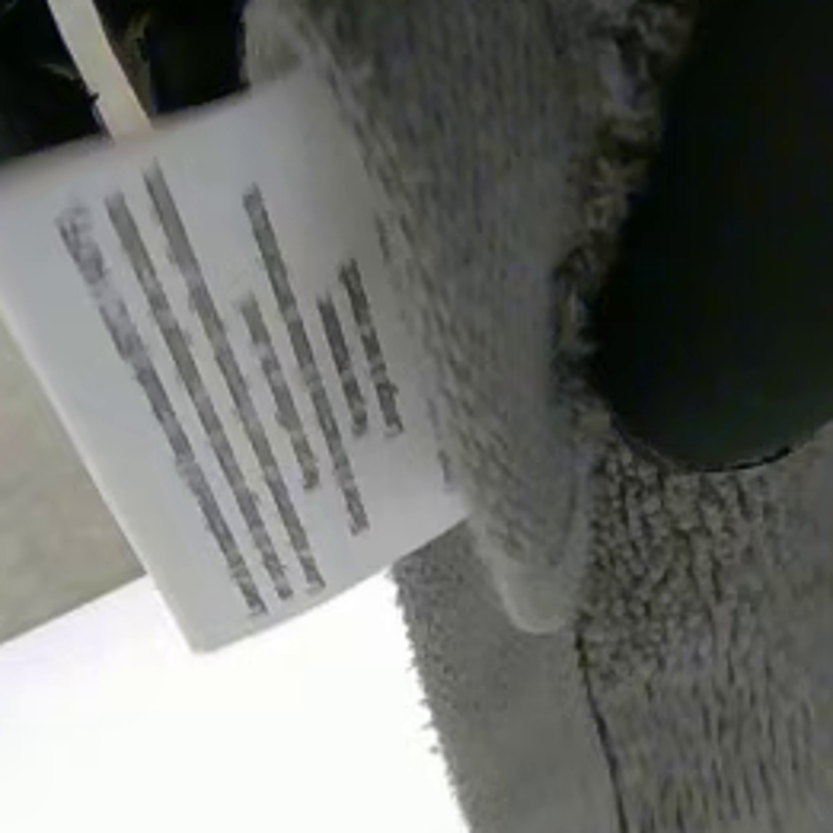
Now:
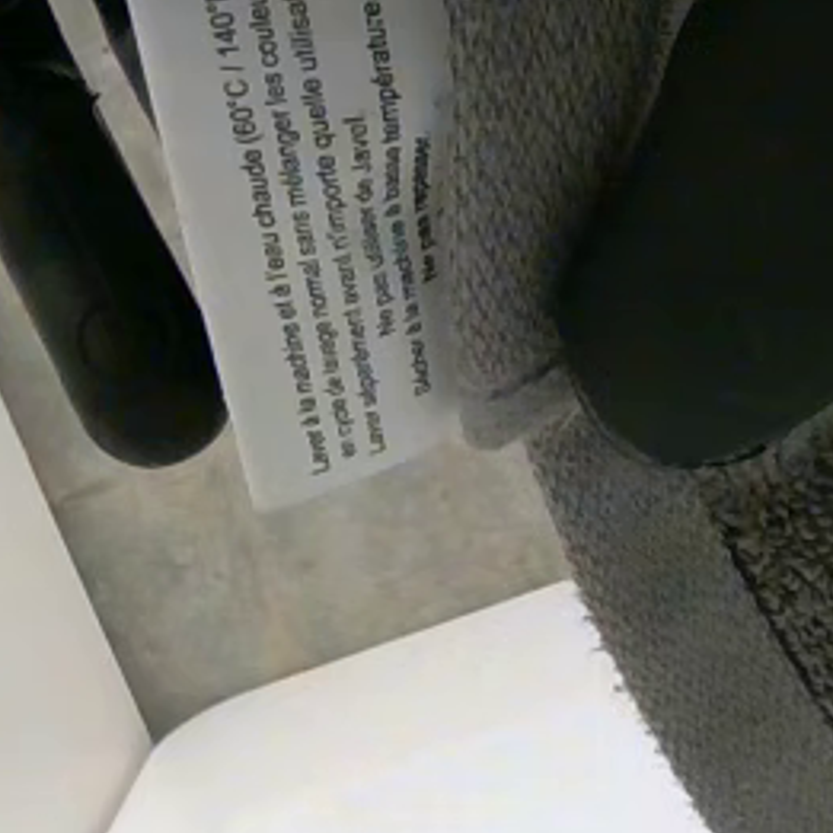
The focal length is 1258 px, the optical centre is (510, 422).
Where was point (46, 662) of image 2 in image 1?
out of view
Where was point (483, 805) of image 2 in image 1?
[83, 828]
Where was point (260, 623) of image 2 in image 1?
out of view
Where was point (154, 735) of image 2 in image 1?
out of view
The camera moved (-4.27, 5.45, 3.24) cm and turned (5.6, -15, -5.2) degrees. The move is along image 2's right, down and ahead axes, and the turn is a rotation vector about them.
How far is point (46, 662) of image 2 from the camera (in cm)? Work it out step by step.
Match in image 1: out of view, so can't triangulate
Depth ~ 59.8 cm
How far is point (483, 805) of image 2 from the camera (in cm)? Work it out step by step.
Match in image 1: (83, 828)
Lens distortion: small
With the camera's turn undone = (83, 828) rotated by (-5.6, 15, 5.2) degrees = (380, 916)
Shift in y = 916 - 805 = 111 px
Pixels from centre = 916 - 422 = 494 px
Depth = (focal length * move down - pixels from centre * move ahead) / shift = (1258 * 5.45 - 494 * 3.24) / 111 = (6856.1 - 1600.56) / 111 = 5255.54 / 111 = 47.3 cm
